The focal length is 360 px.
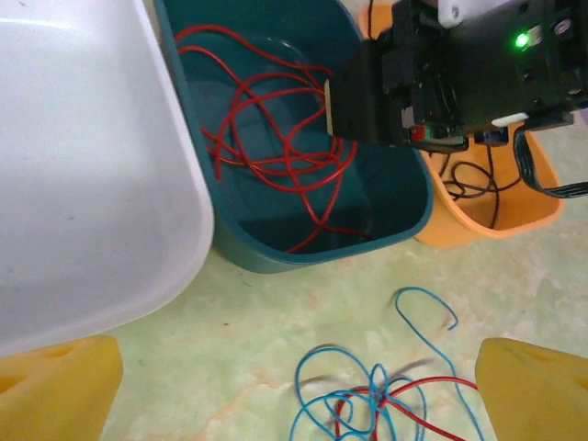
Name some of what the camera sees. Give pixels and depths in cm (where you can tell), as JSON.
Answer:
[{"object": "blue-and-red cables", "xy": [367, 404]}, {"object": "worktop", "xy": [230, 322], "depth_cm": 23.2}, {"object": "teal bin", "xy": [276, 257], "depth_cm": 19.0}]

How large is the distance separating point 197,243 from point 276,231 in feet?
0.32

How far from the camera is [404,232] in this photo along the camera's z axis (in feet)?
0.76

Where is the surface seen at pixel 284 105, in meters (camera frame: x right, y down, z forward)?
(-0.009, -0.102, 0.321)

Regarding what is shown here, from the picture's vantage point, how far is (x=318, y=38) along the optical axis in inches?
13.05

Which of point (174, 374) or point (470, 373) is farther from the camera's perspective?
point (470, 373)

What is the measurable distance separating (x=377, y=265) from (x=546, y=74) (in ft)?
0.60

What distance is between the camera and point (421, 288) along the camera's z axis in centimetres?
30.4

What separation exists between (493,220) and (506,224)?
1.5cm

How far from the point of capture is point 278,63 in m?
0.34

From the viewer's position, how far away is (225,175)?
0.27 m

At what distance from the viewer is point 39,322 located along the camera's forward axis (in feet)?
0.62

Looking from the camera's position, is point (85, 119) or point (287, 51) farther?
point (287, 51)

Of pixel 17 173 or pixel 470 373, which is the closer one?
pixel 17 173

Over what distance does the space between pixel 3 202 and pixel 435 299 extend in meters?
0.32

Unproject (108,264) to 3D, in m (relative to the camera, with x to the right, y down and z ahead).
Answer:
(-0.111, 0.026, 0.214)

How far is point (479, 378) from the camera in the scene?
8.6 centimetres

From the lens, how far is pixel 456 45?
171 mm
